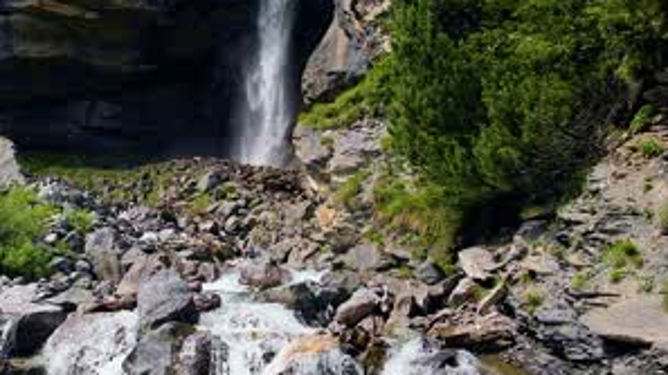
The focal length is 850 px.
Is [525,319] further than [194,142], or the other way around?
[194,142]

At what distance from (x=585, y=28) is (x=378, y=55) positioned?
1790 cm

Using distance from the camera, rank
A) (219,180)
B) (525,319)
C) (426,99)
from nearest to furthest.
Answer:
(525,319), (426,99), (219,180)

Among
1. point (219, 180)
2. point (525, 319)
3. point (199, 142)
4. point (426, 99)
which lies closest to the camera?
point (525, 319)

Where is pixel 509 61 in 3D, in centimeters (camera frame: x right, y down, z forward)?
(420, -306, 2185)

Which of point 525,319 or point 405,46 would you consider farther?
point 405,46

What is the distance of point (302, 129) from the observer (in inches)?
1514

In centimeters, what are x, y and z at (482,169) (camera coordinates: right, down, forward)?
(346, -41, 2106)

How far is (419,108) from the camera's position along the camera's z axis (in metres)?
23.8

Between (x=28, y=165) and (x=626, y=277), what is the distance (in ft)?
136

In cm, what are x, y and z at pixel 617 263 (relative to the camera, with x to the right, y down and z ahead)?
(534, 148, 1722)

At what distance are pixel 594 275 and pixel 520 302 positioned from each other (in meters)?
1.62

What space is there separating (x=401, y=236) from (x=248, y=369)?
31.3 feet

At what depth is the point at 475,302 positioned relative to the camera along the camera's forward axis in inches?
776

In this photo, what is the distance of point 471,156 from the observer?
22181 millimetres

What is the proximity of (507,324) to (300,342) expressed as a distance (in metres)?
4.33

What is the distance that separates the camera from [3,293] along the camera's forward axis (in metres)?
21.4

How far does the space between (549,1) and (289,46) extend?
97.9 ft

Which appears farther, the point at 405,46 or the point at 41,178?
the point at 41,178

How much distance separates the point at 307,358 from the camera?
1767cm

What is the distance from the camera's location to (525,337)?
17.8m

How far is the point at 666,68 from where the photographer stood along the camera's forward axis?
62.2 feet

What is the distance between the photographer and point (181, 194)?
43.4 m
